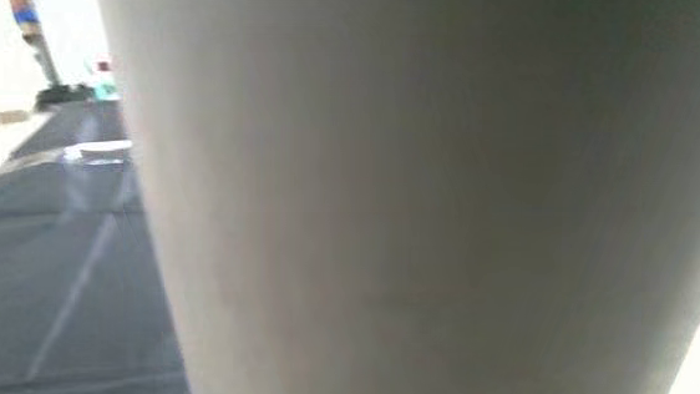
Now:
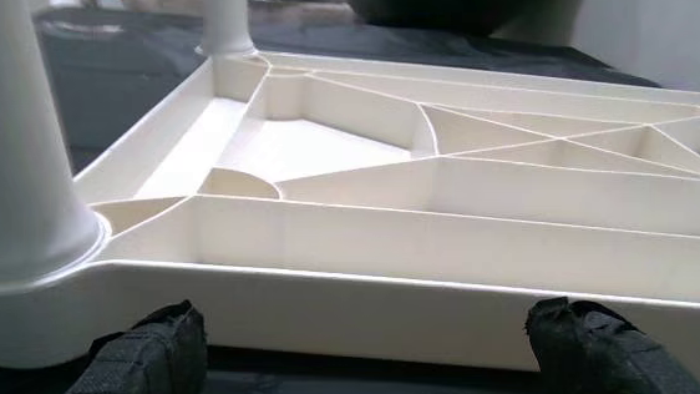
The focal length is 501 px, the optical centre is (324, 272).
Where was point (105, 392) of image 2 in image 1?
on the gripper
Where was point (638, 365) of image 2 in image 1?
on the gripper
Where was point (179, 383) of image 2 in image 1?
on the gripper
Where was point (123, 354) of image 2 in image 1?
on the gripper
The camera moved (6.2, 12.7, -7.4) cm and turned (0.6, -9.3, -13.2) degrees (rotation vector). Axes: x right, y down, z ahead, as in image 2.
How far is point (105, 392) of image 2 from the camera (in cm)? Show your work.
Match in image 1: it moves with the camera, so can't triangulate
Estimated depth ≈ 6.9 cm
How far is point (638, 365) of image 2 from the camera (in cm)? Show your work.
Match in image 1: it moves with the camera, so can't triangulate
Estimated depth ≈ 7.3 cm
